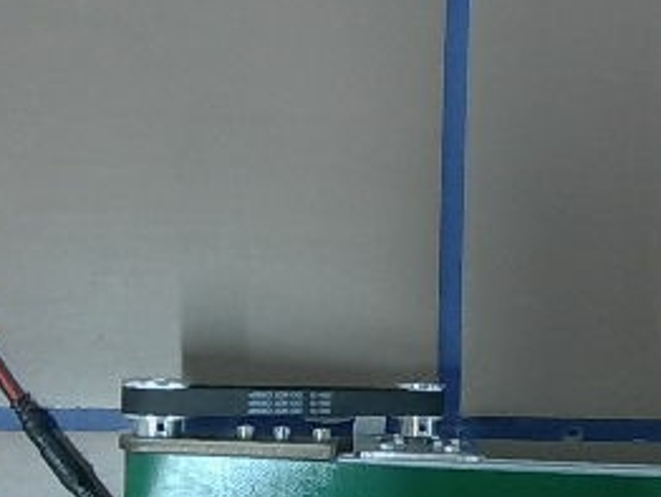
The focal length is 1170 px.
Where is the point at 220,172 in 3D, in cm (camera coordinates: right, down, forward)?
(-4.7, -3.2, 50.8)

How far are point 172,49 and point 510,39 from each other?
144 millimetres

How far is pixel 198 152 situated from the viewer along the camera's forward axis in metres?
0.509

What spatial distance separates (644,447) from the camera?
0.495 m

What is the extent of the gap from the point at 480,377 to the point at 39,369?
19.0 centimetres

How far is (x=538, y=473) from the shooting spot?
0.423 metres

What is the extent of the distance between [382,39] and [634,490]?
21.7 cm

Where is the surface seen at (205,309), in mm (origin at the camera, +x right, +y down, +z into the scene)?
(-54, 26, 505)

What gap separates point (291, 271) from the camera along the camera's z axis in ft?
1.656

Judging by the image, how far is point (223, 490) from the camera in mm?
427

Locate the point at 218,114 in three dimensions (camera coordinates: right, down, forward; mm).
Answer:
(-48, -57, 509)

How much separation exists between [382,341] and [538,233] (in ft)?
0.268

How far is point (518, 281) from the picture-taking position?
1.642ft

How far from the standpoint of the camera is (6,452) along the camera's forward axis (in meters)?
0.505

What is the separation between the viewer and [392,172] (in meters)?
0.505

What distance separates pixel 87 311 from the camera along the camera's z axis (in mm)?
507
